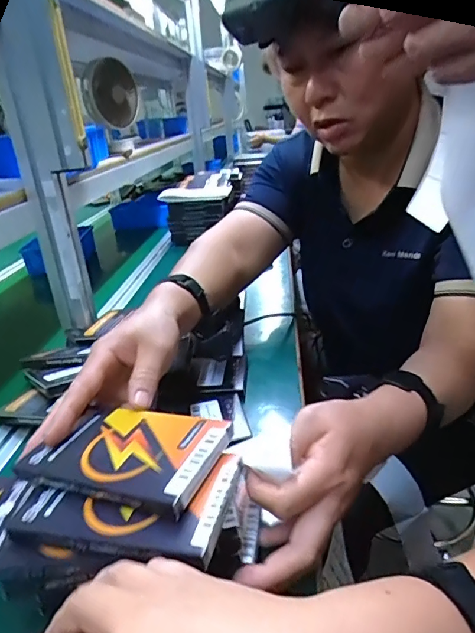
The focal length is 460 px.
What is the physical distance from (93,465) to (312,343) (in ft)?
2.885

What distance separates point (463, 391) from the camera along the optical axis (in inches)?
18.49

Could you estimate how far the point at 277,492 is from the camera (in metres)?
0.303

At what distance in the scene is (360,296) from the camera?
0.677m

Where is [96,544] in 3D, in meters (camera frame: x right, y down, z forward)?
(-0.082, 0.132, 0.267)

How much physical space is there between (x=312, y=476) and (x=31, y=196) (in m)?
0.498

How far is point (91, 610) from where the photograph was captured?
0.685 feet

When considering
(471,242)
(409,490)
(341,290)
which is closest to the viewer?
(471,242)

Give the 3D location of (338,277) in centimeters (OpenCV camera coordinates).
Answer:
(15.1, -5.8, 69.1)

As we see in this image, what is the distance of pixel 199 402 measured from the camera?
51.4 centimetres

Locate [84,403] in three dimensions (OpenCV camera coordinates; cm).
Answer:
(-11.5, 6.5, 34.6)

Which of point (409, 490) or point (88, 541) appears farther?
point (409, 490)

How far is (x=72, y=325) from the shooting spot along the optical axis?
2.185 feet

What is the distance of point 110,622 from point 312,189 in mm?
585

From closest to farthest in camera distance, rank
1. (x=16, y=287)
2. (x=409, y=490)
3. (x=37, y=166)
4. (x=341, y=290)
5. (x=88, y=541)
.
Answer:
1. (x=88, y=541)
2. (x=37, y=166)
3. (x=341, y=290)
4. (x=409, y=490)
5. (x=16, y=287)

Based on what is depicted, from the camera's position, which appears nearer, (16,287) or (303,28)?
(303,28)

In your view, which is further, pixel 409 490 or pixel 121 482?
pixel 409 490

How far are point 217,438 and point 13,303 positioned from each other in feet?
2.587

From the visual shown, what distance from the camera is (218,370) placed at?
1.820ft

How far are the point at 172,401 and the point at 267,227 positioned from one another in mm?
285

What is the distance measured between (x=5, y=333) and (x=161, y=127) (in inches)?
37.38

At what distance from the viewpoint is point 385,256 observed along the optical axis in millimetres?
651

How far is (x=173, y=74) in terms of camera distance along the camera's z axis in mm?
1528
